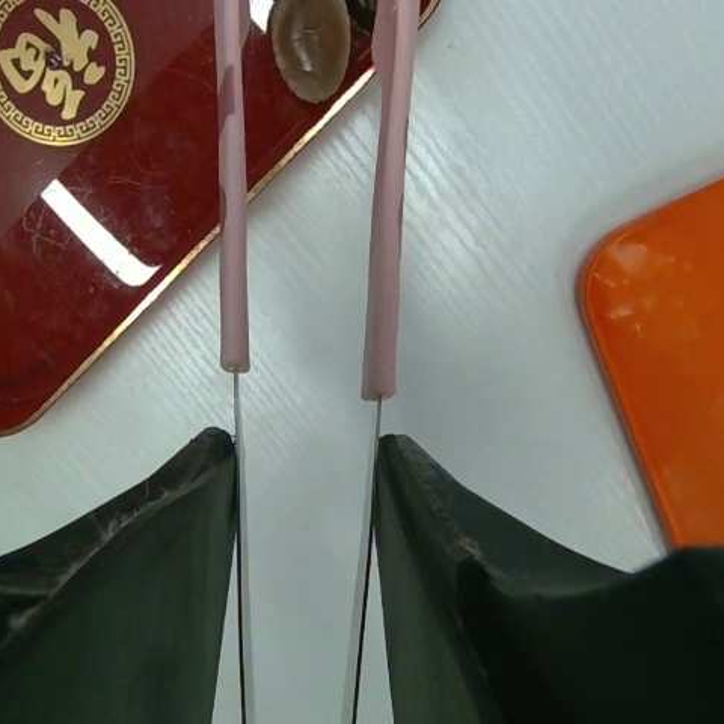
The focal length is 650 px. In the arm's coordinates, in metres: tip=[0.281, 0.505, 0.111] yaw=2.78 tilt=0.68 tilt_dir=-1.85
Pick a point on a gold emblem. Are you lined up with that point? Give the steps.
Gold emblem: pixel (56, 53)
Spot straight below the gripper: (325, 359)
Error right in the picture ≈ -0.093 m
Error up in the picture ≈ 0.104 m
Picture right, in the arm's axes = (cos(yaw), sin(yaw)) = (cos(2.78), sin(2.78)) = (-0.935, 0.354)
Picture up, in the arm's axes = (-sin(yaw), cos(yaw)) = (-0.354, -0.935)
Move = error right × picture right + error up × picture up = -0.093 × (-0.935, 0.354) + 0.104 × (-0.354, -0.935) = (0.050, -0.130) m
New position = tip + move = (0.281, 0.505) + (0.050, -0.130) = (0.331, 0.375) m
Distance to move = √(0.050² + (-0.130)²) = 0.139 m
Lined up (within 0.02 m)? 0.139 ≥ 0.02, so no
